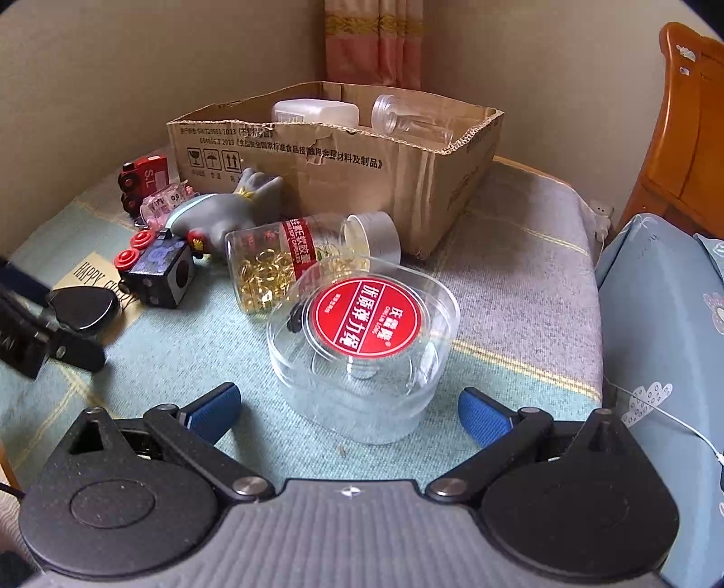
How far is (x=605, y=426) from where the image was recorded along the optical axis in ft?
0.232

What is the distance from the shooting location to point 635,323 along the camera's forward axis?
499 millimetres

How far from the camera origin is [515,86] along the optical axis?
29.05 inches

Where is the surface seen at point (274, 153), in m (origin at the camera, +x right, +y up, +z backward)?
(-0.052, 0.109, -0.210)

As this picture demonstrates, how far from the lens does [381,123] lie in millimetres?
347

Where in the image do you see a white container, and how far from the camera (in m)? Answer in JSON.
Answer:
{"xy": [317, 111], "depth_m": 0.305}

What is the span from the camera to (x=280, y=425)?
0.142 metres

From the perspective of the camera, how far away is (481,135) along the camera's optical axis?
0.226 metres

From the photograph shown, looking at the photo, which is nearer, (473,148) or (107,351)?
(107,351)

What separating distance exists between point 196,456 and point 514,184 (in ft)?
1.250

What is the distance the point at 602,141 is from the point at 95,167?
1.211 meters

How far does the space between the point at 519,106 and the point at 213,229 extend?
1.000 meters

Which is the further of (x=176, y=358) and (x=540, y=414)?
(x=176, y=358)

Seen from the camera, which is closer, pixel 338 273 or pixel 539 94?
pixel 338 273

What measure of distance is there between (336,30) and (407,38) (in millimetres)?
173

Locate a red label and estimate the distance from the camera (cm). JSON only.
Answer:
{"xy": [362, 335], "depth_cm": 12.7}

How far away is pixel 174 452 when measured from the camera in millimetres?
68

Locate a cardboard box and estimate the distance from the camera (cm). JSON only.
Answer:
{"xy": [335, 163], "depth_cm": 19.4}

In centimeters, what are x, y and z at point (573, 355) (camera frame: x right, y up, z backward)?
(13.4, -2.7, -16.8)

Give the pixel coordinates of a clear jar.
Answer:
(407,120)

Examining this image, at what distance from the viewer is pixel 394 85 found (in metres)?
0.671

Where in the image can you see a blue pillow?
(665, 317)
